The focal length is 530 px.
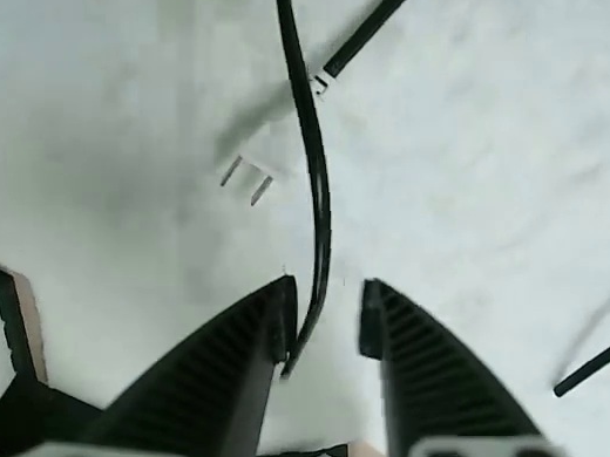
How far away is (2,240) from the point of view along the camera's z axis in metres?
0.210

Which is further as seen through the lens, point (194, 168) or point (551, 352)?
point (551, 352)

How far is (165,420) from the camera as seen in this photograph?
3.46 inches

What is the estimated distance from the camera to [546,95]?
16.8 cm

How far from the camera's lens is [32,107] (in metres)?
0.184

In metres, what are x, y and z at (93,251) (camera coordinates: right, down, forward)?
(-0.081, 0.009, 0.210)

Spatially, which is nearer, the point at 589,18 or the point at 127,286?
the point at 589,18

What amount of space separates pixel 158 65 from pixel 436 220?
0.109 metres

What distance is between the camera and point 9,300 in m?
0.215

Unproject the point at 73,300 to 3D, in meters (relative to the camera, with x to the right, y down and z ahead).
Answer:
(-0.094, 0.029, 0.222)

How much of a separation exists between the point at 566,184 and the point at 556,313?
5.7cm

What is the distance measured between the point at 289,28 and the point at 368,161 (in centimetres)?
5.1

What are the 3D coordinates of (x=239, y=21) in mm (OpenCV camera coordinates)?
(-20, -64, 166)

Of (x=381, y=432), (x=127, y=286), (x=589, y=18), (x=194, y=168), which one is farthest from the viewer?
(x=381, y=432)

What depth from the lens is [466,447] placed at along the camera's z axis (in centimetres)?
7.7

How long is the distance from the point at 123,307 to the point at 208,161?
7.6cm

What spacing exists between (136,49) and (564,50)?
0.442 feet

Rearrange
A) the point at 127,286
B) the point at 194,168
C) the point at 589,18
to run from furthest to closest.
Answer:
the point at 127,286 > the point at 194,168 > the point at 589,18

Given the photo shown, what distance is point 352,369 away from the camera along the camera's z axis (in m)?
0.229

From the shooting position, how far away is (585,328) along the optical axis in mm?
211

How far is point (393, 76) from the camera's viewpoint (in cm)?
16.9

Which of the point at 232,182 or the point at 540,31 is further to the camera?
the point at 232,182
